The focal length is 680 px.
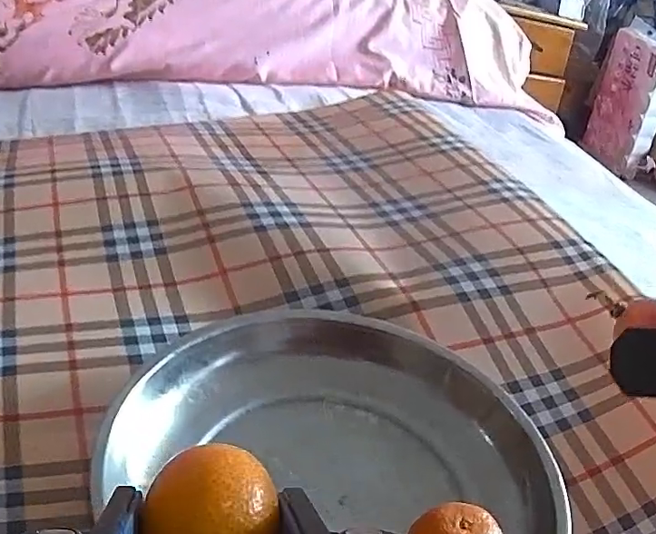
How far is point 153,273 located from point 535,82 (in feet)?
6.611

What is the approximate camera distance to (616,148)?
229.6 centimetres

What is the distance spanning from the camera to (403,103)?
69.8 cm

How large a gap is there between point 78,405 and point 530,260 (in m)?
0.303

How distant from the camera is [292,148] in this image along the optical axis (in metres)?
0.605

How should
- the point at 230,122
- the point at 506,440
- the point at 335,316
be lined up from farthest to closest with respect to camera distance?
the point at 230,122
the point at 335,316
the point at 506,440

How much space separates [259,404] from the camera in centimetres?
33.1

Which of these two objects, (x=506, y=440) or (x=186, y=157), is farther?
(x=186, y=157)

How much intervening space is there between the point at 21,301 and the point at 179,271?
101 millimetres

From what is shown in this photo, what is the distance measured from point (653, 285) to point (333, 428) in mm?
404

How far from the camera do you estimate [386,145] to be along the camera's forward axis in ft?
2.015

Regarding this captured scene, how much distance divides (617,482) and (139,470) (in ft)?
0.790

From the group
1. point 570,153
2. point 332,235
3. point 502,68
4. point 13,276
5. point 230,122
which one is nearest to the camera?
point 13,276

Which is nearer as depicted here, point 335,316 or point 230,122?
point 335,316

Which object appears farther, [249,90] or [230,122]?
[249,90]

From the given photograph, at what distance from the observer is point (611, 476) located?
322 millimetres

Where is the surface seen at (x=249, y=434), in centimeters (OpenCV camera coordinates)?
(-3.7, 8.0, 31.7)

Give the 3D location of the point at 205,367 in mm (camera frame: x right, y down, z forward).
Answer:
(-60, 49, 324)

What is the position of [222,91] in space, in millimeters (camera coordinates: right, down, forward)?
(-121, -213, 791)

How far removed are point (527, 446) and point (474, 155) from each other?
0.331m

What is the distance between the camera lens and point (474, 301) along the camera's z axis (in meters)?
0.408

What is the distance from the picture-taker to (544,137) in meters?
0.953

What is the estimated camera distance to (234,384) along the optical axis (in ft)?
1.080
